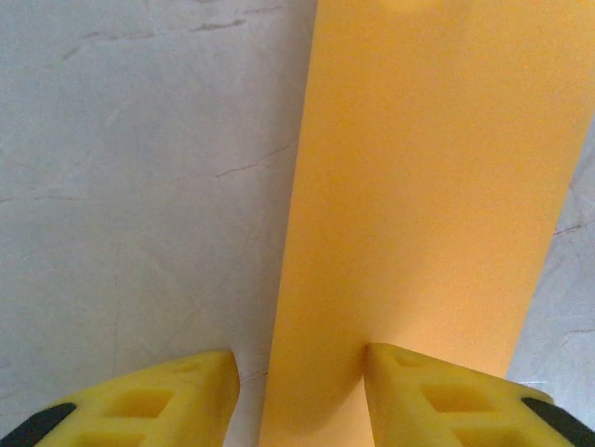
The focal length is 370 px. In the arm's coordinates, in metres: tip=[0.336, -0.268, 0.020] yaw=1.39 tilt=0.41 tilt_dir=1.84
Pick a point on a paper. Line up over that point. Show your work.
Paper: at (428, 186)
Spot straight below the gripper: (295, 363)
Error right in the picture ≈ 0.036 m
Error up in the picture ≈ 0.043 m
Picture right, in the arm's axes = (cos(yaw), sin(yaw)) = (cos(1.39), sin(1.39)) = (0.180, 0.984)
Picture up, in the arm's axes = (-sin(yaw), cos(yaw)) = (-0.984, 0.180)
Move = error right × picture right + error up × picture up = 0.036 × (0.180, 0.984) + 0.043 × (-0.984, 0.180) = (-0.036, 0.043) m
Goal = tip + move = (0.336, -0.268) + (-0.036, 0.043) = (0.300, -0.225) m
Length of the move = √((-0.036)² + 0.043²) = 0.056 m
Lined up already (within 0.02 m)? 0.056 ≥ 0.02, so no
